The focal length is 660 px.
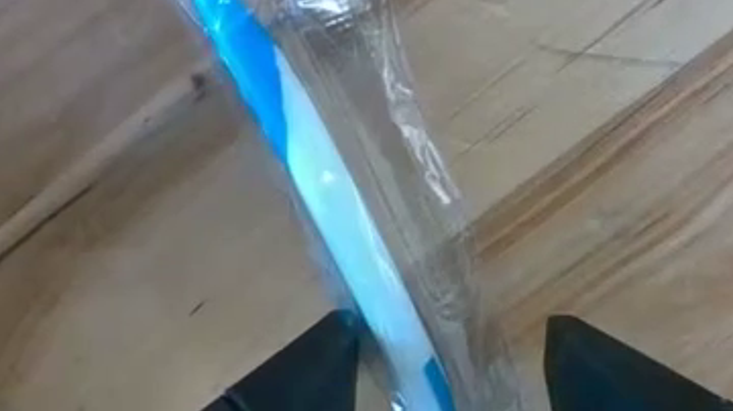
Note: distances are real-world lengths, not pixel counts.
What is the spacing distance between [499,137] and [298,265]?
0.037m

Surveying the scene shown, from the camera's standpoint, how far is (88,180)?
97mm

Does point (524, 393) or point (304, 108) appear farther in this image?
point (524, 393)

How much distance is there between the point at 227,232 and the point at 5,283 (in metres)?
0.034

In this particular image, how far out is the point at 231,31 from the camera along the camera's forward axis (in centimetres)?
8.6

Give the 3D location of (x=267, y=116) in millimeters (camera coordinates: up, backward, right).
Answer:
(12, -89, -13)

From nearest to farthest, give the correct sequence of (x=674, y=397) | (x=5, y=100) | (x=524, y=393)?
(x=674, y=397) < (x=5, y=100) < (x=524, y=393)

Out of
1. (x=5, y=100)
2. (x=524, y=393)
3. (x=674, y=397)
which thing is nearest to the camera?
(x=674, y=397)

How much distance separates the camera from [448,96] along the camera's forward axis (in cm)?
9.8

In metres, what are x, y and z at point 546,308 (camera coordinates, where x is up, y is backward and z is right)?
(-0.017, -0.110, 0.030)

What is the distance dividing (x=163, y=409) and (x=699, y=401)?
0.267ft

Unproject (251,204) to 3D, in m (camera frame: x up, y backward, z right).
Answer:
(0.000, -0.100, -0.017)

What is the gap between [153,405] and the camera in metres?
0.109

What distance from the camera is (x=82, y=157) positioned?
96 mm

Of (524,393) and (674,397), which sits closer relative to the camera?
(674,397)

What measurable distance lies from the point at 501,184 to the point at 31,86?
0.069 metres

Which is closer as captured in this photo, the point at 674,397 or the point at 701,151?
the point at 674,397

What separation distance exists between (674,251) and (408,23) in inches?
2.30

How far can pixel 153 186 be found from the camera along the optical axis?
9.8cm

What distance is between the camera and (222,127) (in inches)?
3.79

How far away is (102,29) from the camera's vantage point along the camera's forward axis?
0.091 metres

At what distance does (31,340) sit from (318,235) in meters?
0.048

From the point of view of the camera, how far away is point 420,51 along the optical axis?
9.5cm
